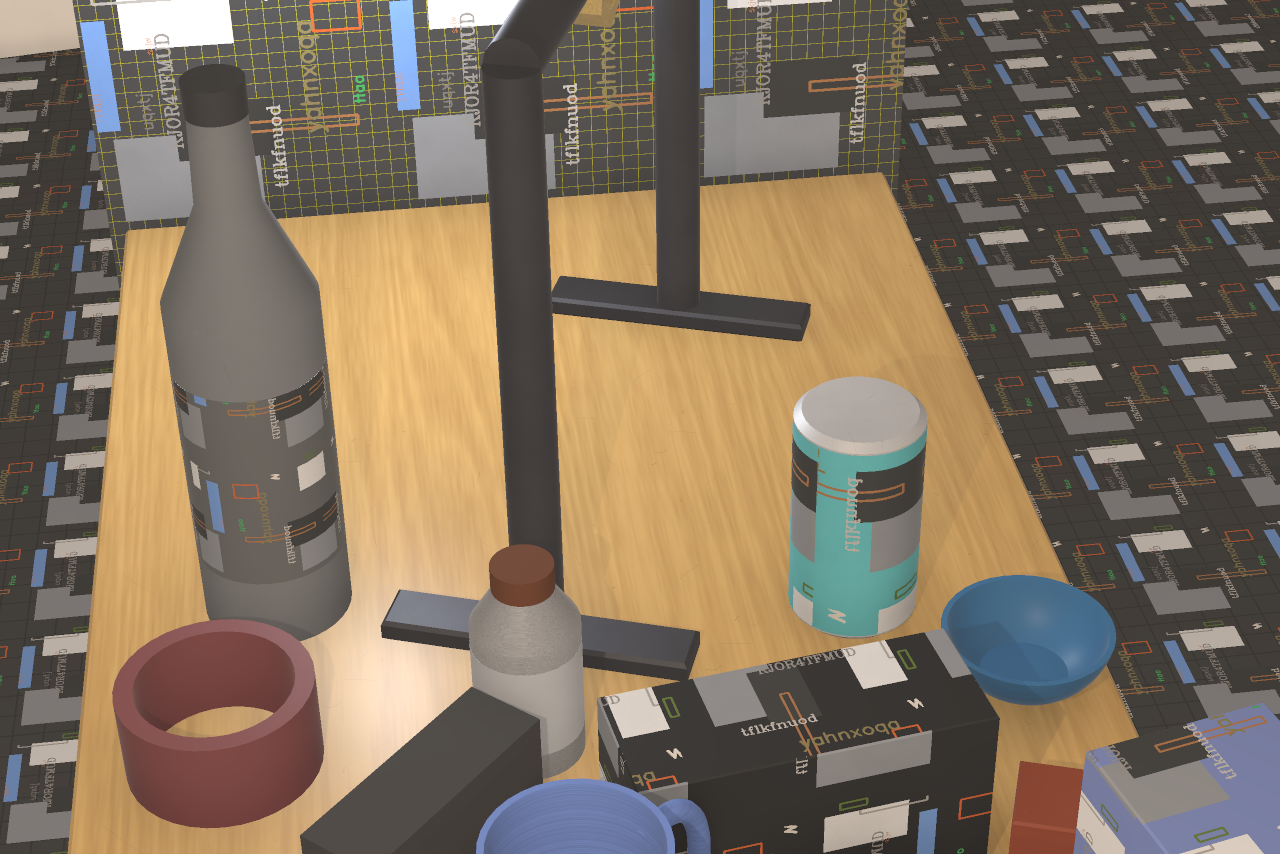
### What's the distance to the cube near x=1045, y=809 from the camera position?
Roughly 1.044 m from the viewpoint.

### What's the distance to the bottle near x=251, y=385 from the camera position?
Roughly 1.120 m from the viewpoint.

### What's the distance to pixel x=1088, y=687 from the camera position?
Roughly 1.174 m from the viewpoint.

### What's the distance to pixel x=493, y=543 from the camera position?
Roughly 1.278 m from the viewpoint.

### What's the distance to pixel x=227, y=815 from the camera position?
Roughly 1.098 m from the viewpoint.

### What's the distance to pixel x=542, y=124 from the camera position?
Roughly 1.035 m from the viewpoint.

